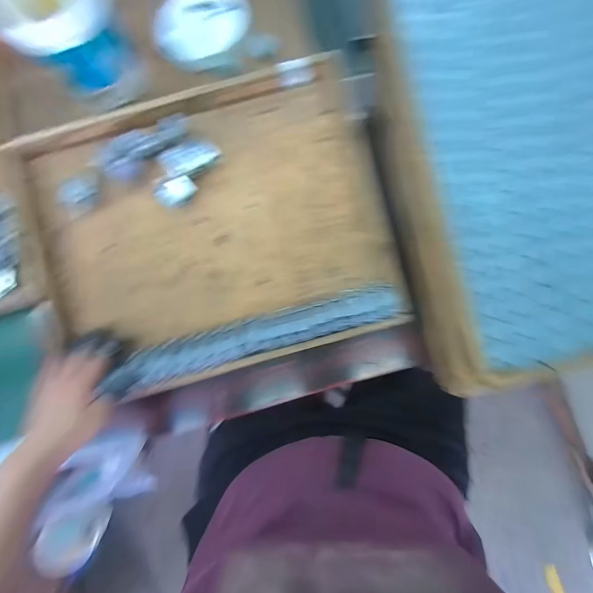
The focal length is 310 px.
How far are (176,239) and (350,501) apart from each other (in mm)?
419

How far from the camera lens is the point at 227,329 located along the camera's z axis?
45.4 centimetres

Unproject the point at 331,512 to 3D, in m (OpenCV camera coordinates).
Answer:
(0.034, 0.206, 0.291)

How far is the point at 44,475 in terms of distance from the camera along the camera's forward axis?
36.7cm

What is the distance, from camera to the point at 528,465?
102.1cm

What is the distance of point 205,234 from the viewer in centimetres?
48.6

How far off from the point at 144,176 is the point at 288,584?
1.631 ft

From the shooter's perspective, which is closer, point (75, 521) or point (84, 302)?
point (84, 302)

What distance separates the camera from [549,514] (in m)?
0.98

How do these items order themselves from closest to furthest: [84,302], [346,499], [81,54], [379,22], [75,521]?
[346,499] → [379,22] → [81,54] → [84,302] → [75,521]

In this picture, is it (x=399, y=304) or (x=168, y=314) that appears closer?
(x=399, y=304)

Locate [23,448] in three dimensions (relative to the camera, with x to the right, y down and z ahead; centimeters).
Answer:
(-30.5, 17.1, 37.2)

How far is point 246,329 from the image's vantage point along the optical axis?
442mm

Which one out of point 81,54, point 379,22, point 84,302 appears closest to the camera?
point 379,22

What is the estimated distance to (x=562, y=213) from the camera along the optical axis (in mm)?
306

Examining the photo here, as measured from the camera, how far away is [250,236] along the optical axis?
0.48 metres

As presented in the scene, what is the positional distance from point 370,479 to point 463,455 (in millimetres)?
233

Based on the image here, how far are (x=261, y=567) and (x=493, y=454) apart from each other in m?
1.21

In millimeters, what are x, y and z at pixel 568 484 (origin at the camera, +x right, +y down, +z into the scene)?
(898, 619, 945)

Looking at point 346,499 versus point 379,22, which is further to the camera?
point 379,22

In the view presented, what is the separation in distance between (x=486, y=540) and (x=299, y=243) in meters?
1.30

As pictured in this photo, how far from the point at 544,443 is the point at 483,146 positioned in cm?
114.6

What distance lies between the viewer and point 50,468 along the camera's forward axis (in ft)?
1.23
